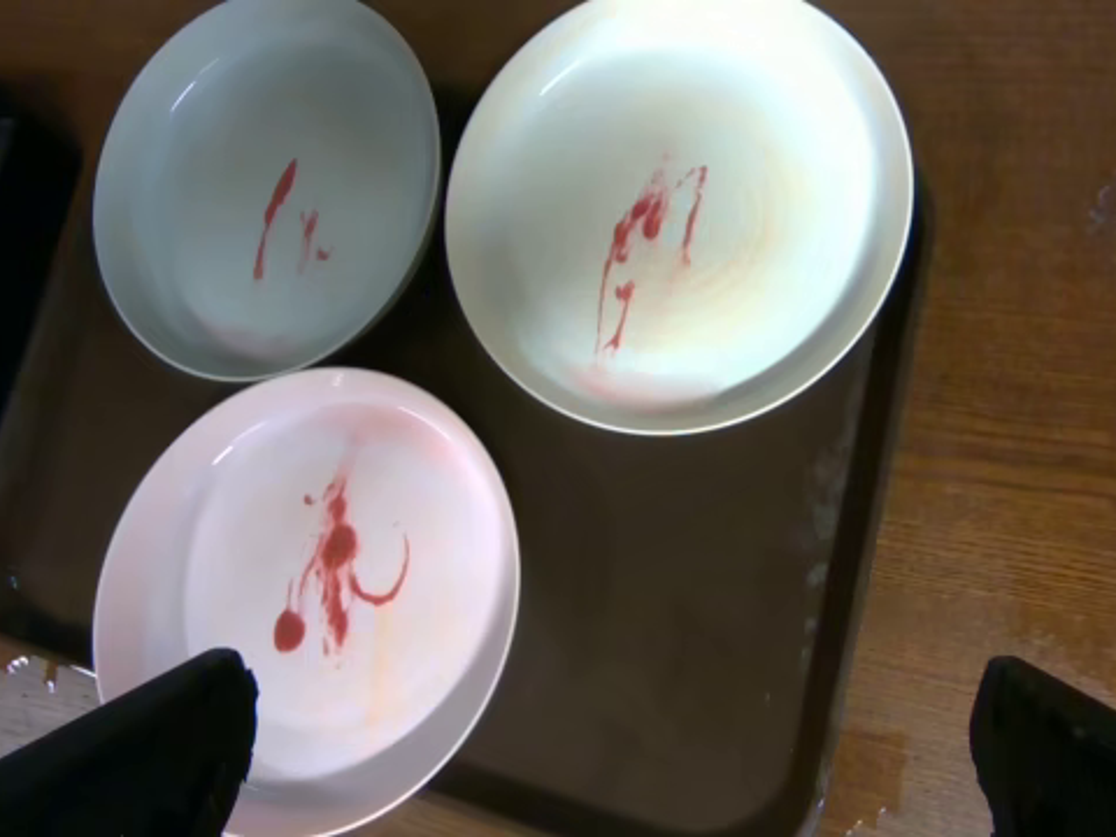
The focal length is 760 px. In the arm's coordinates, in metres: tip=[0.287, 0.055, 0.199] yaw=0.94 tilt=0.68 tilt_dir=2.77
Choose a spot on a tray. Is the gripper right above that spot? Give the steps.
Tray: at (654, 731)
Going straight down, the gripper lands at: (719, 624)
Error right in the image: about -0.026 m
Error up in the image: about -0.040 m
Image right, in the arm's axes = (cos(yaw), sin(yaw)) = (cos(0.94), sin(0.94)) = (0.590, 0.808)
Image up, in the arm's axes = (-sin(yaw), cos(yaw)) = (-0.808, 0.590)
Move = error right * image right + error up * image up = -0.026 * (0.590, 0.808) + (-0.040) * (-0.808, 0.590) = (0.017, -0.045) m
New position = tip + move = (0.287, 0.055) + (0.017, -0.045) = (0.304, 0.010) m
Length of the move = sqrt(0.017^2 + (-0.045)^2) = 0.048 m
Lined up (within 0.02 m)? 0.048 >= 0.02, so no
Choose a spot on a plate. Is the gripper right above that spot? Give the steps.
Plate: at (315, 547)
Going straight down, the gripper lands at: (719, 624)
Error right in the image: about -0.171 m
Error up in the image: about 0.030 m
Image right, in the arm's axes = (cos(yaw), sin(yaw)) = (cos(0.94), sin(0.94)) = (0.590, 0.808)
Image up, in the arm's axes = (-sin(yaw), cos(yaw)) = (-0.808, 0.590)
Move = error right * image right + error up * image up = -0.171 * (0.590, 0.808) + 0.030 * (-0.808, 0.590) = (-0.125, -0.120) m
New position = tip + move = (0.287, 0.055) + (-0.125, -0.120) = (0.162, -0.065) m
Length of the move = sqrt((-0.125)^2 + (-0.120)^2) = 0.173 m
Lined up (within 0.02 m)? 0.173 >= 0.02, so no
